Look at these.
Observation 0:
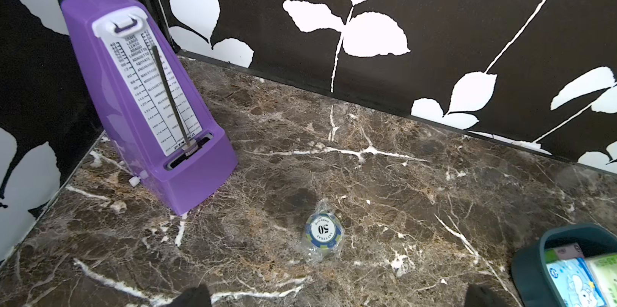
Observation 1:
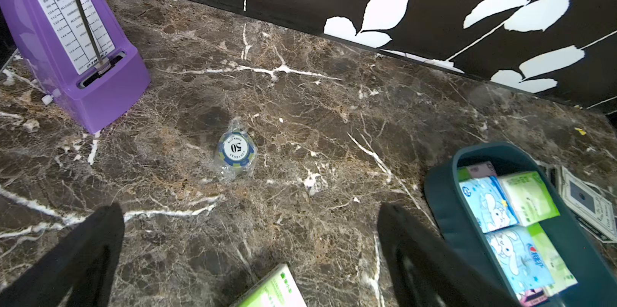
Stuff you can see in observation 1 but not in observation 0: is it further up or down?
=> down
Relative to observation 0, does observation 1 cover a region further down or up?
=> down
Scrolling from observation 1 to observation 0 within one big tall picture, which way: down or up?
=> up
